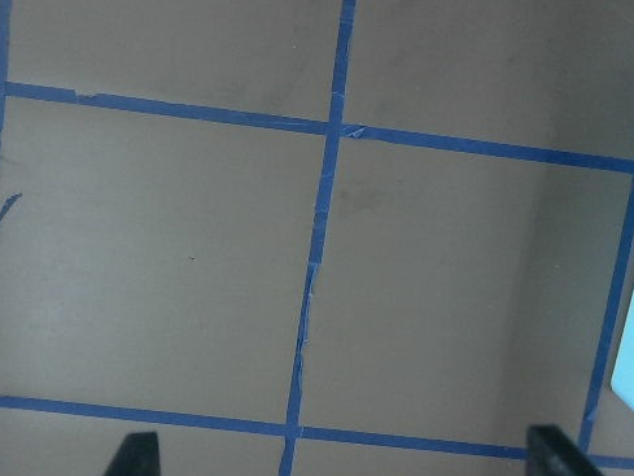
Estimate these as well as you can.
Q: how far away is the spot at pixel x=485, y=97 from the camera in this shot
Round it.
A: 0.45 m
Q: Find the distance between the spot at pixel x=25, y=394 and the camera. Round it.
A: 0.47 m
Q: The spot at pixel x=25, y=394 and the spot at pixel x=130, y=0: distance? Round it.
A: 0.31 m
